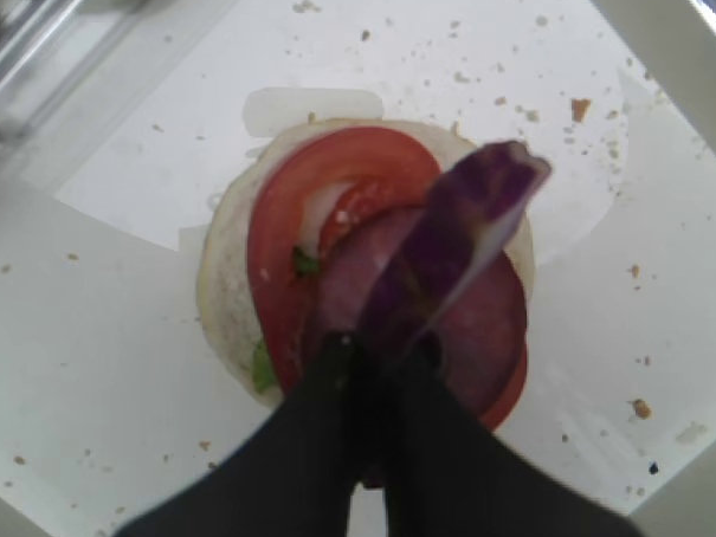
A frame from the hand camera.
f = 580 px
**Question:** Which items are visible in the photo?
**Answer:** A dark gripper, a purple leafy-looking piece, tomato, a round reddish-pink slice, bits of green, a pale bread base and scattered crumbs are visible.

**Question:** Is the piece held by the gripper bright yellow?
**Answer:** No, the piece held by the gripper is purple.

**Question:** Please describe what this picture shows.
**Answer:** A dark gripper holds a purple, leafy-looking piece above an open-faced sandwich with red tomato and a round, reddish-pink slice, on a pale surface scattered with crumbs.

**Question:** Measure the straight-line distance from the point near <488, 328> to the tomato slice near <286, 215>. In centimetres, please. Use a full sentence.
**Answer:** The tomato slice near <286, 215> lies at a distance from the point near <488, 328> of about 5.7 centimetres.

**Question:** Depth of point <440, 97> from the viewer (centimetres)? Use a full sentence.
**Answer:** The camera depth at point <440, 97> is 16.4 centimetres.

